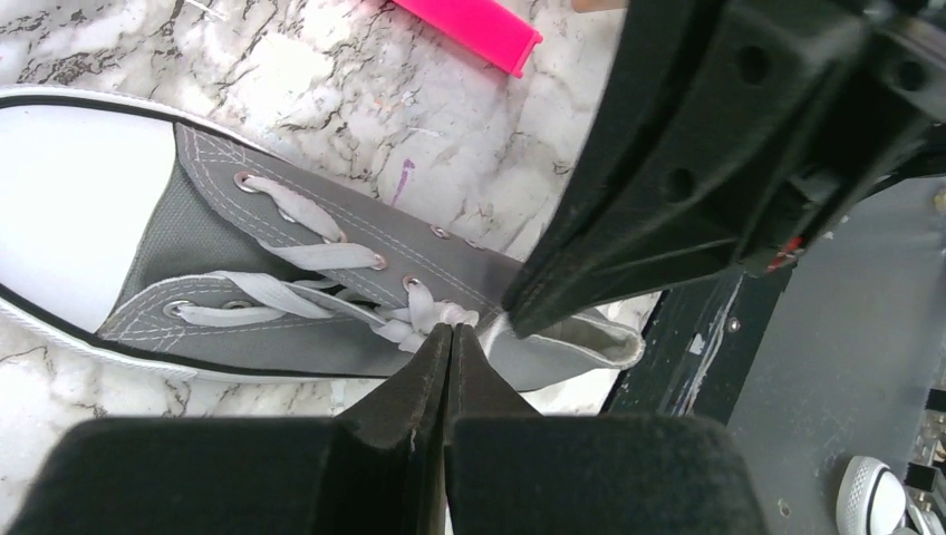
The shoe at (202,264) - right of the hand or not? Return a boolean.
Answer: False
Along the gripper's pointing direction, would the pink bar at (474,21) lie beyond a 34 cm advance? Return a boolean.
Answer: False
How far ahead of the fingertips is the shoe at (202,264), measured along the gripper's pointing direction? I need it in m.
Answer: 0.019 m
